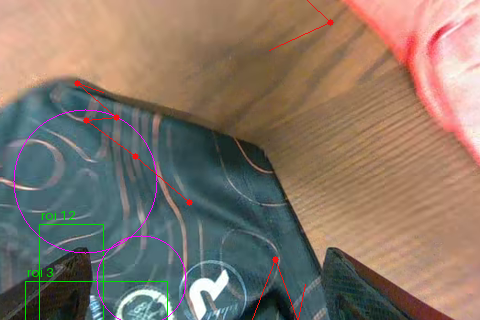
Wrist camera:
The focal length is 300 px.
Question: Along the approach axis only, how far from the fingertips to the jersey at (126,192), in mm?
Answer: 120

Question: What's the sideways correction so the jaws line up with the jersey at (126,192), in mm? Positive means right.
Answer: -60

